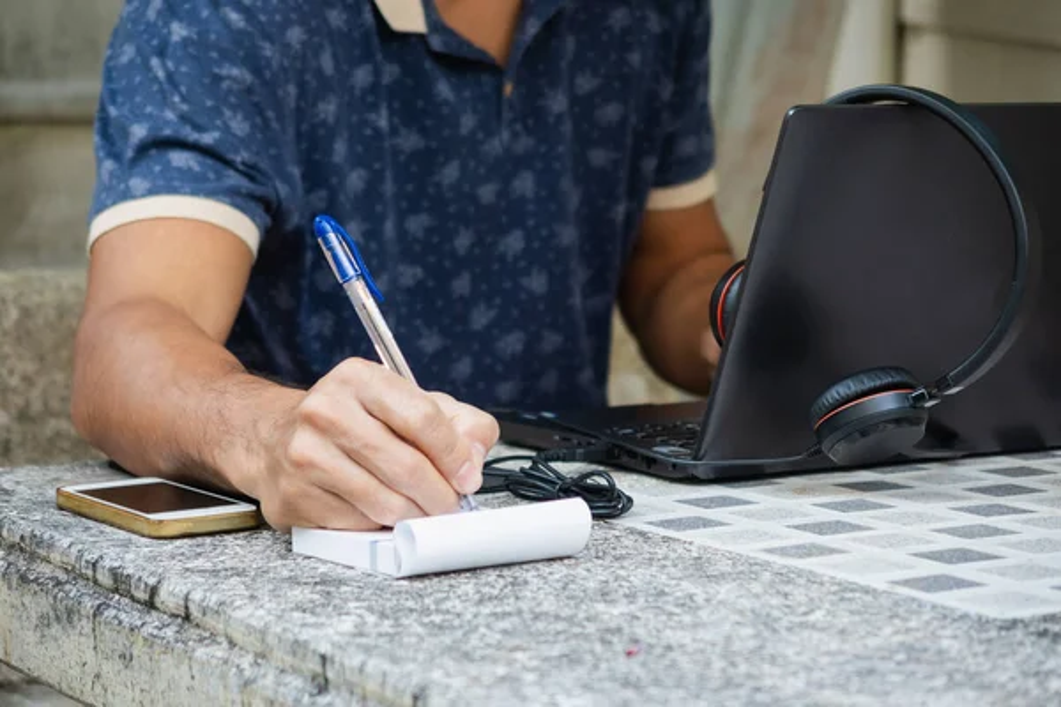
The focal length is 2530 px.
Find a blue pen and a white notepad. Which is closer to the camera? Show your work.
Blue pen: at (363, 301), depth ≈ 122.0 cm
White notepad: at (455, 541), depth ≈ 110.5 cm
Compare the depths: 110.5 < 122.0
Closer to the camera: white notepad
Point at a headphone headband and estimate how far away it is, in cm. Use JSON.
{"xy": [1017, 216], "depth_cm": 125.1}
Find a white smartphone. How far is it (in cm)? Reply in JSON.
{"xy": [158, 508], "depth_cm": 123.2}
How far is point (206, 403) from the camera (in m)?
1.313
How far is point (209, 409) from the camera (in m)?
1.302
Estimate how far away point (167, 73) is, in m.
1.554
